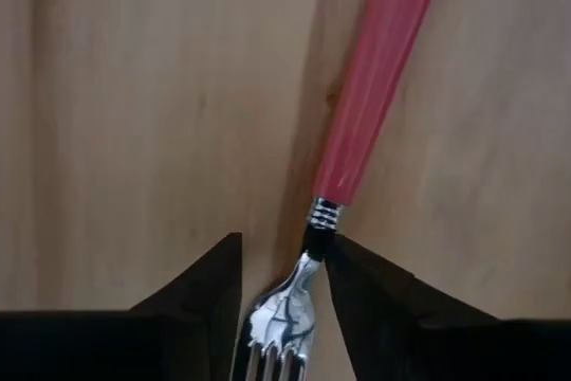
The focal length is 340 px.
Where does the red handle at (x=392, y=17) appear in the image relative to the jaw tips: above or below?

above

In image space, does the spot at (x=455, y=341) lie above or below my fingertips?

below

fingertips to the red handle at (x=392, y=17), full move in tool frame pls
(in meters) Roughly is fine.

right: 0.03, up: 0.07, forward: 0.01

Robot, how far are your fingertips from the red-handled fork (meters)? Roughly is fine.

0.03

